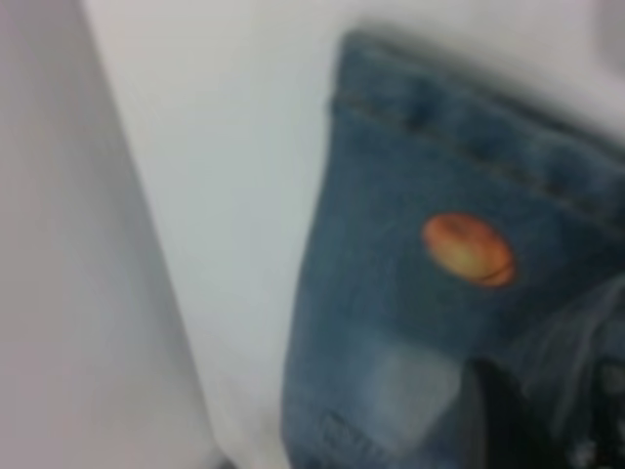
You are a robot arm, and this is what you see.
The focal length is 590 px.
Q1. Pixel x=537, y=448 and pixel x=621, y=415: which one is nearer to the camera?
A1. pixel x=537, y=448

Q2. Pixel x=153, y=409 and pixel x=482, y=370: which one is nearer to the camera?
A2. pixel x=482, y=370

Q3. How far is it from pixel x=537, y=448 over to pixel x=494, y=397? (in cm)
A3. 1.6

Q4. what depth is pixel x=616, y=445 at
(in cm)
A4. 11.4

